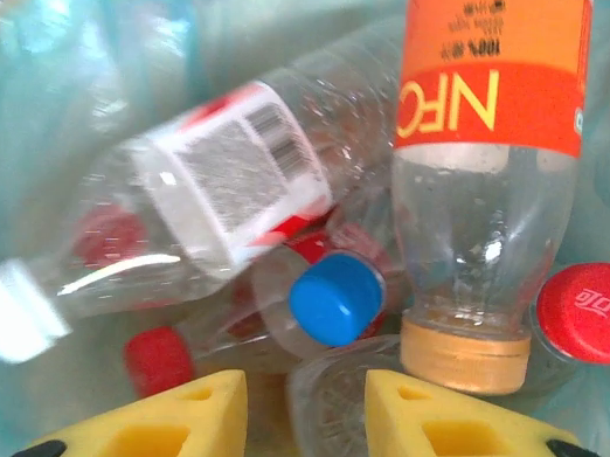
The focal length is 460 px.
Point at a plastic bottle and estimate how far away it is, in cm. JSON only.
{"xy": [177, 208], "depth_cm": 15.0}
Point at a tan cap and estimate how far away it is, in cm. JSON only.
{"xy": [444, 359], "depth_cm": 13.5}
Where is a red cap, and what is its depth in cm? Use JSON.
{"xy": [597, 310], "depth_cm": 13.3}
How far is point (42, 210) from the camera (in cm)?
19.0
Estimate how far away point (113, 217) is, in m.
0.150
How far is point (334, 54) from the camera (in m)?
0.197
